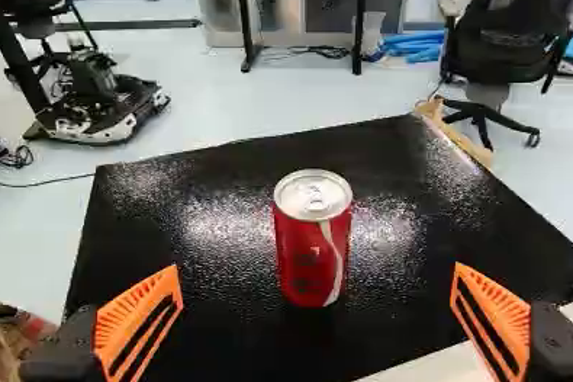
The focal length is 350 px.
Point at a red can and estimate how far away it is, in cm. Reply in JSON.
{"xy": [314, 252], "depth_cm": 23.8}
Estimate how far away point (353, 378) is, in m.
0.247
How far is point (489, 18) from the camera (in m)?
1.572
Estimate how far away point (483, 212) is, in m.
0.376
